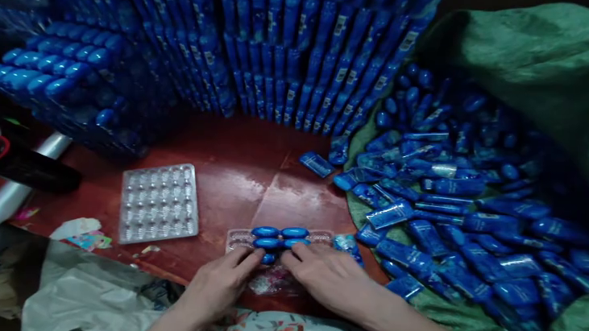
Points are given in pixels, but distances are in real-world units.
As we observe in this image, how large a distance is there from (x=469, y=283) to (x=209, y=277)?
0.347m

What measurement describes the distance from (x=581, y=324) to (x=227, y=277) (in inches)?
15.38

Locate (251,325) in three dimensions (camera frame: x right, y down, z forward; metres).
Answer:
(-0.056, 0.272, 0.299)

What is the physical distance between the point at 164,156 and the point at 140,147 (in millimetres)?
49

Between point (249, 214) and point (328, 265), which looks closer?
point (328, 265)

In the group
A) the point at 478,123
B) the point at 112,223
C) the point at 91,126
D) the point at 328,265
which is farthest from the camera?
the point at 478,123

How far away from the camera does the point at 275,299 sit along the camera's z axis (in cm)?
35.3

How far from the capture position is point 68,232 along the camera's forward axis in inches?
14.78

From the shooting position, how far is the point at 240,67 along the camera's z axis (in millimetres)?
407

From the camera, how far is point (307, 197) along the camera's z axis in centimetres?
44.9

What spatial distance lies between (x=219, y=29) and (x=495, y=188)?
0.547 metres

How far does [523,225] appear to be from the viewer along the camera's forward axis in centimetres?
39.8

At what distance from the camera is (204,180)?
0.450 meters

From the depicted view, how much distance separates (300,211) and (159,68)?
0.406 metres

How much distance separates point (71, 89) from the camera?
0.944 ft

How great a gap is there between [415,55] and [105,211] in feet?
2.116

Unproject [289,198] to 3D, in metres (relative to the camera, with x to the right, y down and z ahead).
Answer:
(-0.012, 0.080, 0.443)

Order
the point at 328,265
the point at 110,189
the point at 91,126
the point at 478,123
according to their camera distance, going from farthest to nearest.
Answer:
the point at 478,123, the point at 110,189, the point at 91,126, the point at 328,265

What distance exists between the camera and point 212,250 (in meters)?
0.385

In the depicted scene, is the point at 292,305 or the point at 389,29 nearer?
the point at 389,29

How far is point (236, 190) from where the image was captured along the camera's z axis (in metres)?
0.445

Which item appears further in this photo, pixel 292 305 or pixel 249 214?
pixel 249 214

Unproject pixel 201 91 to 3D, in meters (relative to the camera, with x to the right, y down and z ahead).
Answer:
(-0.177, -0.180, 0.471)
